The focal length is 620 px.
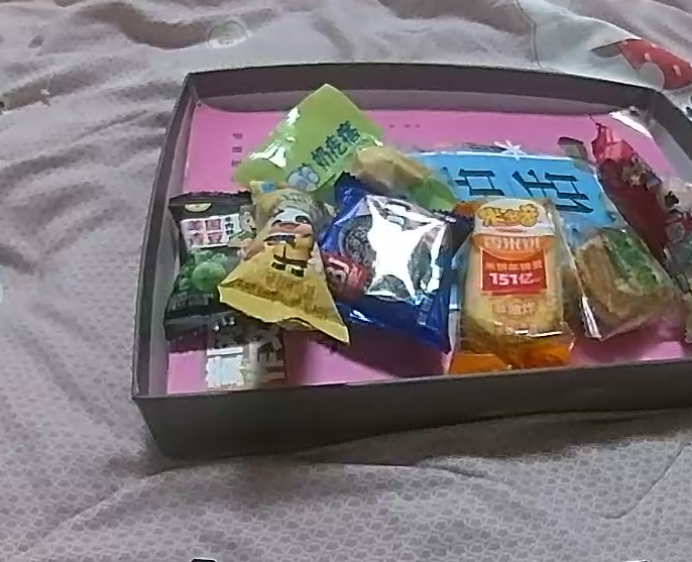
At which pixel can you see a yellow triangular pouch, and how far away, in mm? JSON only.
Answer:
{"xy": [276, 279], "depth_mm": 181}

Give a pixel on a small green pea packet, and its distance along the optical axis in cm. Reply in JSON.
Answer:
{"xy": [206, 261], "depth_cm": 24.1}

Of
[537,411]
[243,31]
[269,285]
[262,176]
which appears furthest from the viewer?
[243,31]

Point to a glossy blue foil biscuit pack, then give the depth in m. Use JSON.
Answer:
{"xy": [391, 253], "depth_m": 0.241}

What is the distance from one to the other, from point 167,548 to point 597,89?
36.4 cm

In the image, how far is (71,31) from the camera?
0.41 meters

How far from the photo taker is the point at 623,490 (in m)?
0.20

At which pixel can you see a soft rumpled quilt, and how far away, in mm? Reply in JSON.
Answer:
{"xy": [34, 422], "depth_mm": 205}

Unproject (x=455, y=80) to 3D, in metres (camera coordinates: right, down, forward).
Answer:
(0.064, -0.127, 0.370)

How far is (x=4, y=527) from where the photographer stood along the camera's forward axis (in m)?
0.18

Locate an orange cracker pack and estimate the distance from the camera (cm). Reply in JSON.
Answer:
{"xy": [514, 288], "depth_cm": 23.2}

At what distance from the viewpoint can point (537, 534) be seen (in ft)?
0.61

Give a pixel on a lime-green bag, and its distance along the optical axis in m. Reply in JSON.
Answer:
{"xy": [314, 134], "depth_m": 0.298}

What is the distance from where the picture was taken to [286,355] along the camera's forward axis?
0.24 m

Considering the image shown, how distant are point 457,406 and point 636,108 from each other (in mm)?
285

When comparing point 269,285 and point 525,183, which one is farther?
point 525,183

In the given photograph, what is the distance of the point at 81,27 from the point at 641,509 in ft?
1.52

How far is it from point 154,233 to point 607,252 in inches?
7.32

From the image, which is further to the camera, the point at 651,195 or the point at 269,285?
the point at 651,195

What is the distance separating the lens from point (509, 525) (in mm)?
190

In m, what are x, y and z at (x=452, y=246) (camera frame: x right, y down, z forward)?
(0.042, -0.014, 0.247)

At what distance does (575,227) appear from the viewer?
303mm

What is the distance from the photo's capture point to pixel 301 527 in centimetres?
18.9
